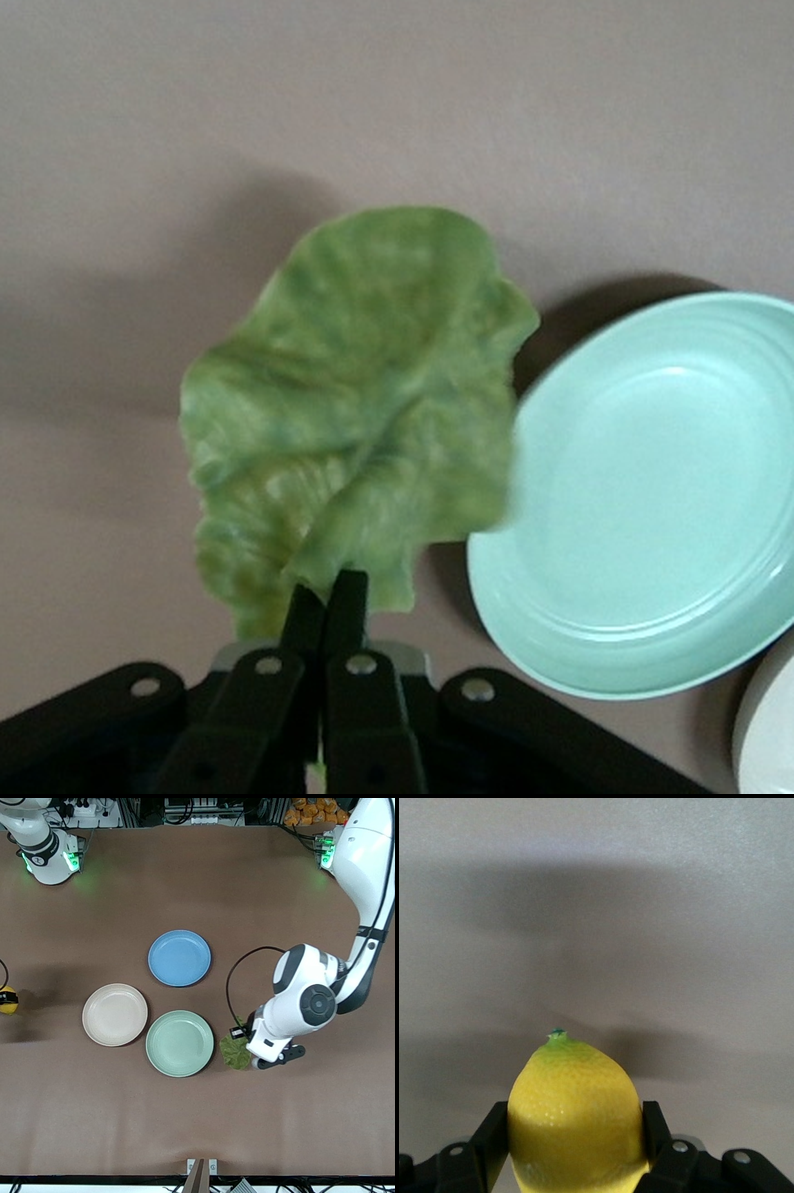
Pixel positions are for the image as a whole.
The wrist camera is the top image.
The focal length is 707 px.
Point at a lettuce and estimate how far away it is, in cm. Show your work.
Pixel: (355, 415)
Opposite edges: (340, 218), (388, 611)
Apparent size = sqrt((388 - 340)**2 + (611 - 218)**2) = 396 px
Physical size ~ 9.2 cm
Distance = focal length * physical size / apparent size = 707 * 9.2 / 396 = 16.4 cm
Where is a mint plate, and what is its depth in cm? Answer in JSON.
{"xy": [679, 487], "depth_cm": 31.3}
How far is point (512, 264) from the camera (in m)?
0.27
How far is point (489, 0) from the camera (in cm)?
23.6
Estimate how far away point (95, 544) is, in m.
0.26
